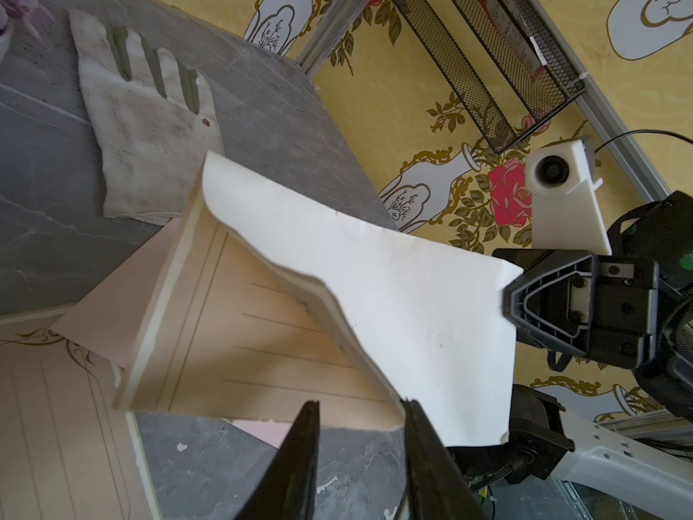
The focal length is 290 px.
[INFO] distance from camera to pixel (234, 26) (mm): 558
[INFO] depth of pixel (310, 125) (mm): 588
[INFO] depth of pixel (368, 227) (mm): 145
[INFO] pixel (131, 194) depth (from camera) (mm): 269
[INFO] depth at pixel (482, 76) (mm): 565
